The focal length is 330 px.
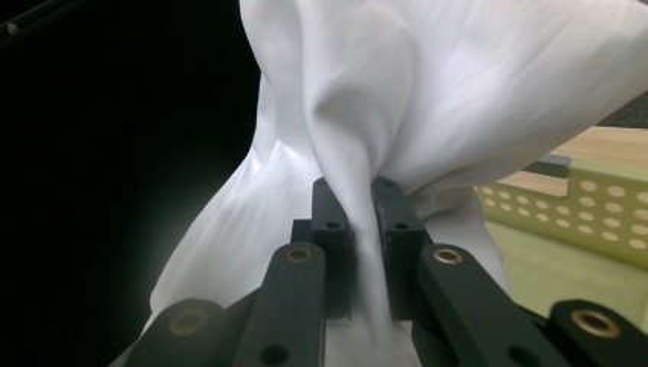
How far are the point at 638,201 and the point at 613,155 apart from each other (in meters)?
0.136

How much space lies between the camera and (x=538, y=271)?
0.271m

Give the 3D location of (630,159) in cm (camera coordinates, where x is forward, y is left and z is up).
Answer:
(31.0, -28.9, 2.2)

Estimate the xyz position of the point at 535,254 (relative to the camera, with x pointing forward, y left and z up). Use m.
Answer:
(0.281, -0.181, -0.061)

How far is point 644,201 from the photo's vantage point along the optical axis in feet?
0.700

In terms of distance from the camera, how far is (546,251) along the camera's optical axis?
0.916 feet

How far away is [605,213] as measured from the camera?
0.779ft

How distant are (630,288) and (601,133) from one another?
0.181m

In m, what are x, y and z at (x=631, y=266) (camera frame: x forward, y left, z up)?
(0.246, -0.230, -0.062)

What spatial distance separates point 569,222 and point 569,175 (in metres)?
0.047

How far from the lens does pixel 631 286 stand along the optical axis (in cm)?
23.7

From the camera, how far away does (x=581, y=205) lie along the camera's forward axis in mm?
247

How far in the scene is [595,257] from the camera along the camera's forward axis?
26.1 cm

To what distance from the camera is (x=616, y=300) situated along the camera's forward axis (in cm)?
23.6

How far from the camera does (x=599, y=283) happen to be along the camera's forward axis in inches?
9.71

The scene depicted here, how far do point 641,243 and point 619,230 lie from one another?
15 millimetres
